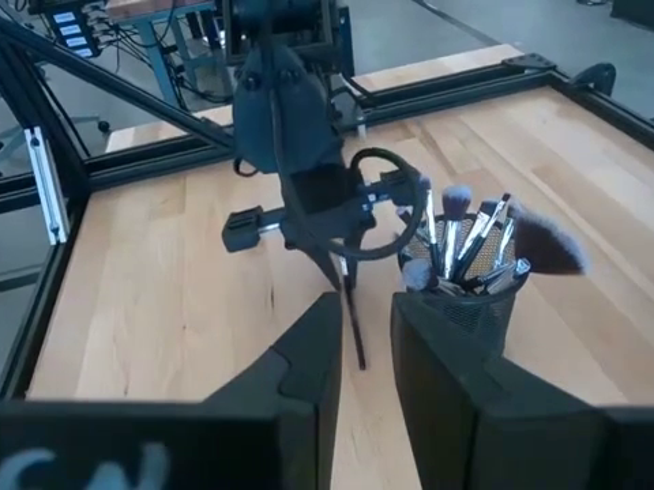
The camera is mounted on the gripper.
How far into the scene is the surface at (112, 143), counting from the camera?
(a) 0.281 m
(b) 0.453 m
(c) 0.174 m
(d) 0.732 m
Answer:
(d) 0.732 m
The surface at (11, 259) and the surface at (542, 180): distance?
(a) 3.342 m
(b) 2.048 m
Answer:
(b) 2.048 m
the surface at (247, 78) further from lens than the surface at (363, 37)
(a) Yes
(b) No
Answer:
(b) No
depth of the surface at (632, 211)
(a) 0.466 m
(b) 0.290 m
Answer:
(a) 0.466 m
Hey, which is nearer the camera, the surface at (542, 180) or the surface at (11, 259)?
(a) the surface at (11, 259)
(b) the surface at (542, 180)
Answer:
(b) the surface at (542, 180)
How far away from the viewer does the surface at (557, 369) sit?
(a) 0.347 m
(b) 1.199 m
(c) 0.645 m
Answer:
(a) 0.347 m
